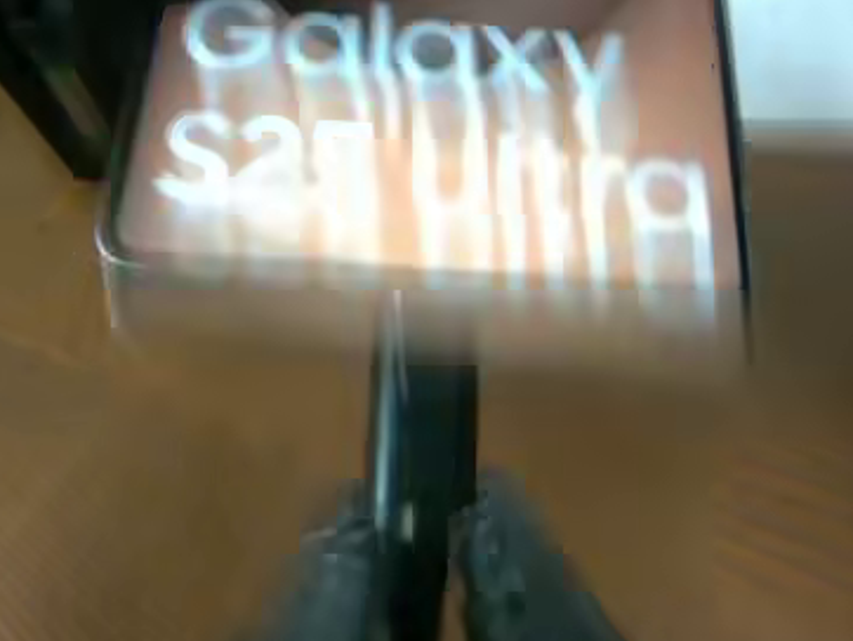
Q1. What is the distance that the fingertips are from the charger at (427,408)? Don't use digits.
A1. two centimetres

